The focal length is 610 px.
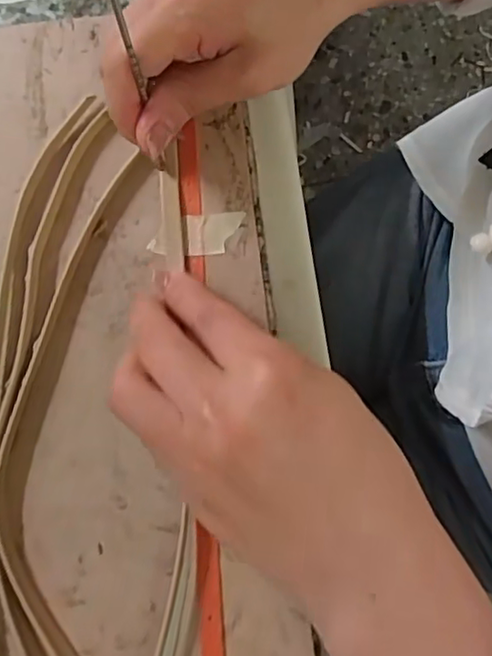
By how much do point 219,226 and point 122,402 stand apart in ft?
0.303

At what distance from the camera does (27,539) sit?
0.982 ft

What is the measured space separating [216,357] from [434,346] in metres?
0.176

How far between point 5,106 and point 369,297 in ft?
0.814

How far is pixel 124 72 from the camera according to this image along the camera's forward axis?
0.226m

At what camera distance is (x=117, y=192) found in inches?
11.49

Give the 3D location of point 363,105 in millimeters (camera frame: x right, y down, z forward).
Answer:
(204, -390, 984)

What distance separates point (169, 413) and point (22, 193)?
0.450 feet

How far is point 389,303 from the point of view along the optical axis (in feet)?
1.323

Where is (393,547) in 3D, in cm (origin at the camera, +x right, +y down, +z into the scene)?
(5.0, 6.6, 22.5)

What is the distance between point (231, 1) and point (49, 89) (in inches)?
4.90

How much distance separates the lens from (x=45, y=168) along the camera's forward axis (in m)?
0.294

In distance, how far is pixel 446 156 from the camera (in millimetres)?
373

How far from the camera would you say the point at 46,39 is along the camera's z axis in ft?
0.967

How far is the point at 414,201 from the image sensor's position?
0.388 metres

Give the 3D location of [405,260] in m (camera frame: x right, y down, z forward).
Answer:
(0.104, -0.047, 0.392)

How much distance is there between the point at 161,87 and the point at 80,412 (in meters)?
0.146

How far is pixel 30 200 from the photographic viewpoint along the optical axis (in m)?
0.296
